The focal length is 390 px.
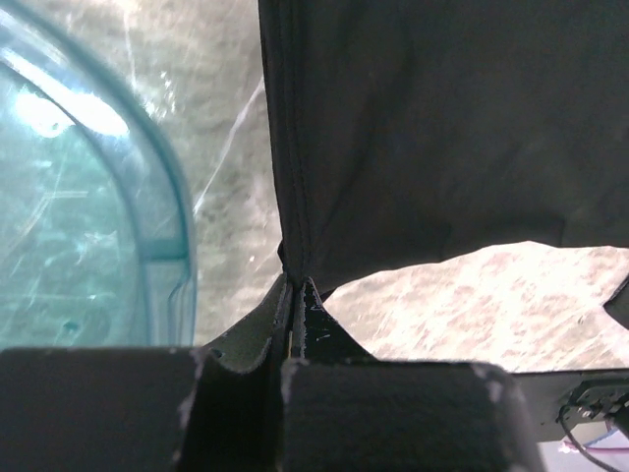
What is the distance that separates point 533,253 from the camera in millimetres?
296

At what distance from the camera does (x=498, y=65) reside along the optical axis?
0.197 meters

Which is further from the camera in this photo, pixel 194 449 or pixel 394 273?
pixel 394 273

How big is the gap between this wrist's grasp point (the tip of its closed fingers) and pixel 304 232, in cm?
6.2

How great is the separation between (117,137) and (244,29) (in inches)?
3.07

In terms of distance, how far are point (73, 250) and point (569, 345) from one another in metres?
0.439

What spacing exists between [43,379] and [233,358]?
4.2 cm

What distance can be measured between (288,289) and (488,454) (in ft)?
0.321

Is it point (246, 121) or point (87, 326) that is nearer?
point (246, 121)

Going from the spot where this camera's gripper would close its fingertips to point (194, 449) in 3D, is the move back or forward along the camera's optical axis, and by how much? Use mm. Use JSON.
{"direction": "back", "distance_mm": 113}

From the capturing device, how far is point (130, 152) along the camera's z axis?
188 millimetres

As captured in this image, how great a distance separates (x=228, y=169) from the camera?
20.5 cm

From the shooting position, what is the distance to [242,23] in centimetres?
17.0

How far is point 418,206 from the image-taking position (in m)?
0.234

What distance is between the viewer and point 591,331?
37.9cm

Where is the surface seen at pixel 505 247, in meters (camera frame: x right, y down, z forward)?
(0.144, 0.007, 0.286)

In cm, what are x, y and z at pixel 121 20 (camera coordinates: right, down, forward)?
(-8.0, -9.2, 15.9)

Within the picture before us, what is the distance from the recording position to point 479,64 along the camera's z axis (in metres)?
0.195

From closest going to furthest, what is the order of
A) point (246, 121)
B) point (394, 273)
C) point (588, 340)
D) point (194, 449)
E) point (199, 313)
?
1. point (194, 449)
2. point (246, 121)
3. point (199, 313)
4. point (394, 273)
5. point (588, 340)

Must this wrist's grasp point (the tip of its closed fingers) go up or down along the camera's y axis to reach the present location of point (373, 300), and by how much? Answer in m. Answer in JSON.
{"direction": "down", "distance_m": 0.028}

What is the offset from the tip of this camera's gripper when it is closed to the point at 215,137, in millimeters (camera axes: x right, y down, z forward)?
(-43, -69, 45)

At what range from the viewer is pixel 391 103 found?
0.198m

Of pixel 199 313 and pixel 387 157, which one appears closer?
pixel 387 157

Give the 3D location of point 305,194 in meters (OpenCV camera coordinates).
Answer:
(-0.004, -0.024, 0.208)

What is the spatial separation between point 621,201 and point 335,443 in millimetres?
323

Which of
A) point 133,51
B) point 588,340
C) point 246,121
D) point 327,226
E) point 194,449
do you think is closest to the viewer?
point 194,449

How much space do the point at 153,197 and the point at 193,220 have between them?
0.024 m
